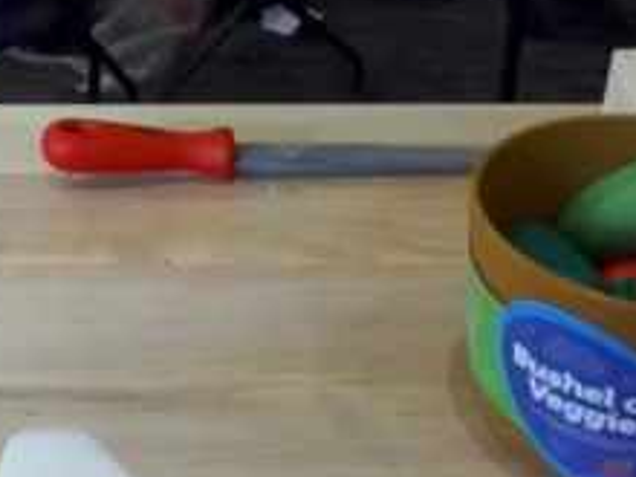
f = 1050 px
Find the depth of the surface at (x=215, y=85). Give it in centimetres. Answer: roughly 252.3 centimetres
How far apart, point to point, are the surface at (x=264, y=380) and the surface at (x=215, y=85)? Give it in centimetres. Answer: roughly 213.1 centimetres
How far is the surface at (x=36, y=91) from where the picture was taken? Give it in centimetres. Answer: roughly 238.1 centimetres
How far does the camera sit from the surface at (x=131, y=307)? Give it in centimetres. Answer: roughly 48.9 centimetres
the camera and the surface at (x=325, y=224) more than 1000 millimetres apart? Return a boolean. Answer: false
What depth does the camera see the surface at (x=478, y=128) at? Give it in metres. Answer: roughly 0.637 metres
